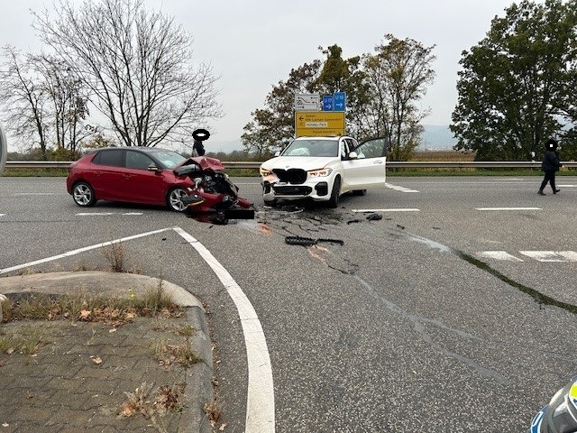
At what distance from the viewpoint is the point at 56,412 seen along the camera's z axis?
250 cm

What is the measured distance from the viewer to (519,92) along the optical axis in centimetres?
3219

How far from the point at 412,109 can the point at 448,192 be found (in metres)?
14.1

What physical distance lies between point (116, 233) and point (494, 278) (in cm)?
625

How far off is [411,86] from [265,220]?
66.7ft

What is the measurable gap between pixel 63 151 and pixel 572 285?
26.1 metres

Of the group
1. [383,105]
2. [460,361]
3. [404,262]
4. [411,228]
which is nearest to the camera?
[460,361]

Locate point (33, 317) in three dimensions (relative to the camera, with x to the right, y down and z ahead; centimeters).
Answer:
(-226, 89, 386)

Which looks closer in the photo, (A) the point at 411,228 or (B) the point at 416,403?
(B) the point at 416,403

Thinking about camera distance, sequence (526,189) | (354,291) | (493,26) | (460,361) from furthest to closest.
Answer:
(493,26)
(526,189)
(354,291)
(460,361)

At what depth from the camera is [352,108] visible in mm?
28906

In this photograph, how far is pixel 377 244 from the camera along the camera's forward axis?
711cm

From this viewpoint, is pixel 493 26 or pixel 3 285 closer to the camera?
pixel 3 285

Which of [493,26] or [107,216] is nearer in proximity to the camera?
[107,216]

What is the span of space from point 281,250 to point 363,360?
3.52 meters

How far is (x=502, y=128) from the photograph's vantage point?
108 ft

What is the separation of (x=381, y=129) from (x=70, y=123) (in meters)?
18.8

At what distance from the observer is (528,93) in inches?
1257

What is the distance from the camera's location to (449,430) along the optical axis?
2.53 meters

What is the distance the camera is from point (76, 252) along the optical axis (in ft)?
21.5

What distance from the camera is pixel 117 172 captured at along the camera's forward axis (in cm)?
1029

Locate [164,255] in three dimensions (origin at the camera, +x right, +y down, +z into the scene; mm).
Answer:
(-1814, 574, 6367)

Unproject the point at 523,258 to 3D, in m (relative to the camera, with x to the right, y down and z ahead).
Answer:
(3.39, 0.60, 6.27)
